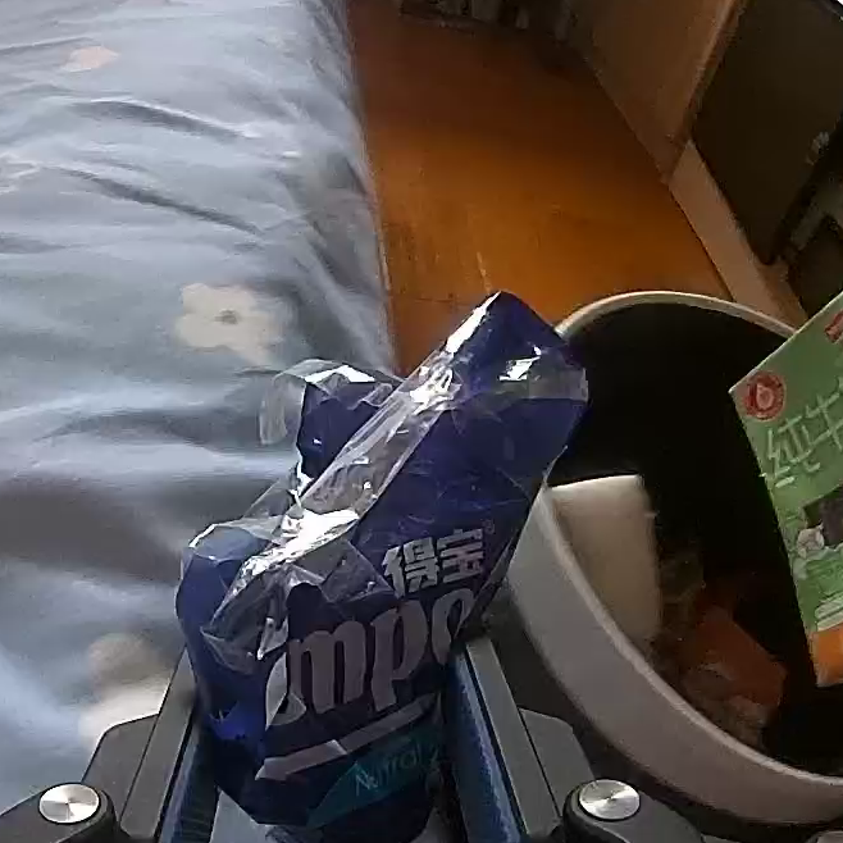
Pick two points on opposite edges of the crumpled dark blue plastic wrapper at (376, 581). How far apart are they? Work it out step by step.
Real size ≈ 3.5 cm
Edges: (227, 525), (477, 620)
Apparent size = √((477 − 227)² + (620 − 525)²) = 267 px
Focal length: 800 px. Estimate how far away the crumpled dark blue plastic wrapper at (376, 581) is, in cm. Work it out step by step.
Distance = focal length × real size ÷ apparent size = 800 × 3.5 ÷ 267 = 10.5 cm
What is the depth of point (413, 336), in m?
1.088
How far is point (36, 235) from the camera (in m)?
0.310
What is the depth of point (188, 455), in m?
0.254
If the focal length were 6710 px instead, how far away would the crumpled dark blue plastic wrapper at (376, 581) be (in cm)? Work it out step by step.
Distance = focal length × real size ÷ apparent size = 6710 × 3.5 ÷ 267 = 88.0 cm
